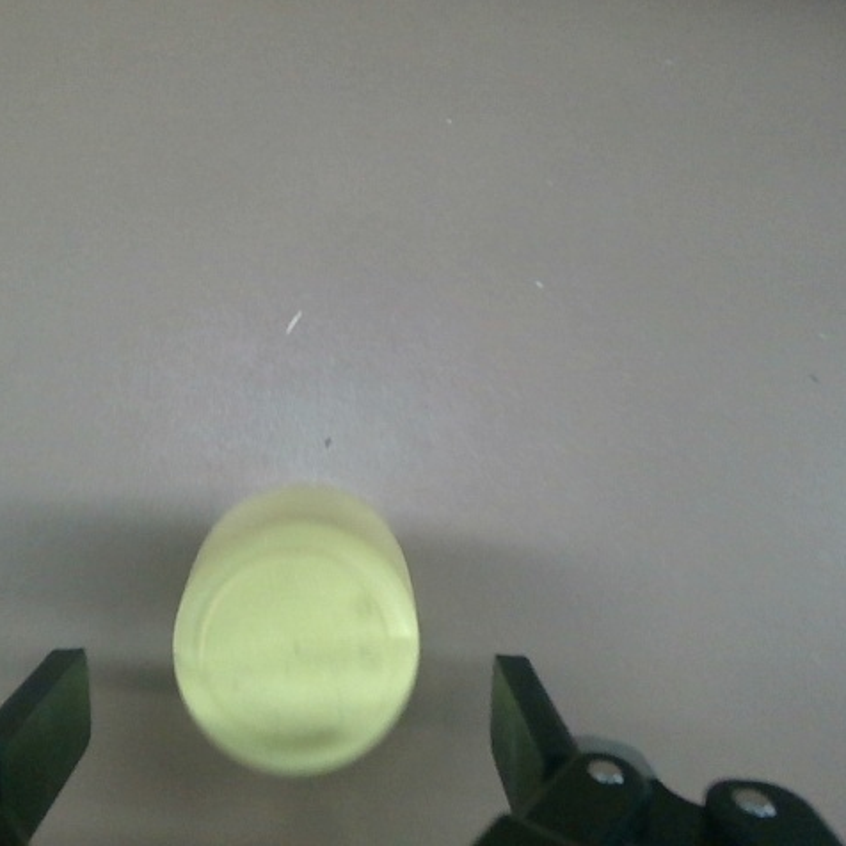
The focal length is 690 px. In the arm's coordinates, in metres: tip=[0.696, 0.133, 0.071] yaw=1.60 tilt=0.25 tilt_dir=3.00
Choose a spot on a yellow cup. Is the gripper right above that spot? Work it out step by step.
Yellow cup: pixel (297, 626)
Spot straight below the gripper: (296, 672)
Offset right in the picture ≈ 0.000 m
Offset up in the picture ≈ 0.013 m
Picture right, in the arm's axes = (cos(yaw), sin(yaw)) = (cos(1.60), sin(1.60)) = (-0.029, 1.000)
Picture up, in the arm's axes = (-sin(yaw), cos(yaw)) = (-1.000, -0.029)
Move = offset right * picture right + offset up * picture up = 0.000 * (-0.029, 1.000) + 0.013 * (-1.000, -0.029) = (-0.013, 0.000) m
Target = tip + move = (0.696, 0.133) + (-0.013, 0.000) = (0.683, 0.133) m
Length of the move = sqrt((-0.013)^2 + 0.000^2) = 0.013 m
Lined up (within 0.02 m)? 0.013 < 0.02, so yes
